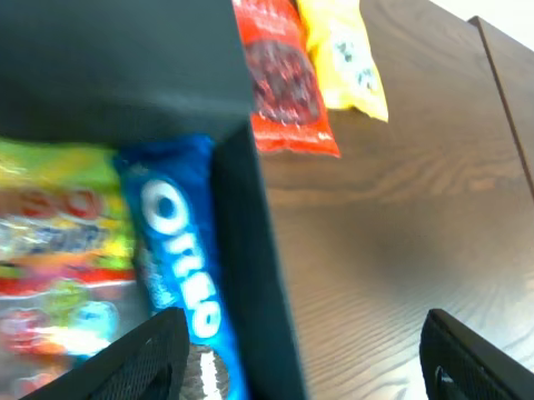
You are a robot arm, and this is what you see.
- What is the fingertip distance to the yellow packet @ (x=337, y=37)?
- Approx. 34.4 centimeters
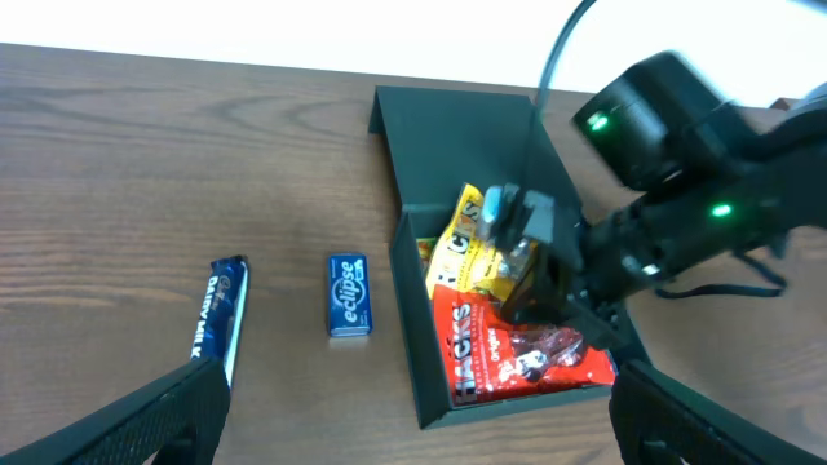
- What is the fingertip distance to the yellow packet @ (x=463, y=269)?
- Approx. 30.5 centimeters
